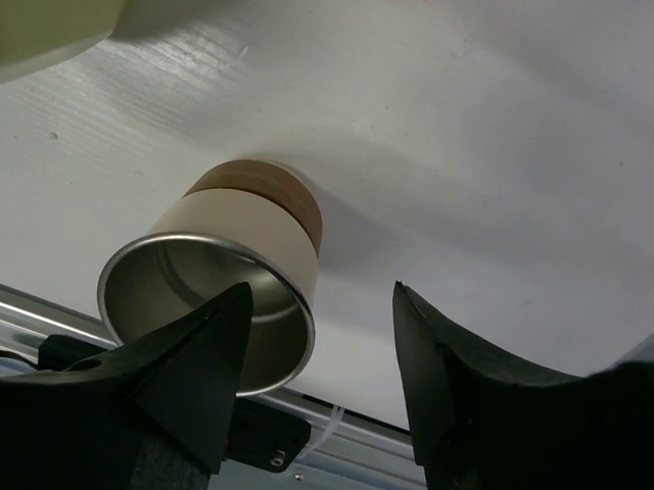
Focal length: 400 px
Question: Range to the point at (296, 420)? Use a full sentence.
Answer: From the look of it, the point at (296, 420) is 0.302 m from the camera.

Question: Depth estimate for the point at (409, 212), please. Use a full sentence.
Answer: In this image, the depth of the point at (409, 212) is roughly 0.200 m.

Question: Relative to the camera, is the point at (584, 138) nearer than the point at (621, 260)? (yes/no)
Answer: yes

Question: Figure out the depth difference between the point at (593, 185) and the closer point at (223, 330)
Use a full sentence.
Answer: The depth offset of the point at (593, 185) relative to the point at (223, 330) is 0.072 m.

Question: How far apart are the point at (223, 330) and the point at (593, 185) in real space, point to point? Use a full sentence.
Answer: The estimated distance from the point at (593, 185) to the point at (223, 330) is 0.176 m.

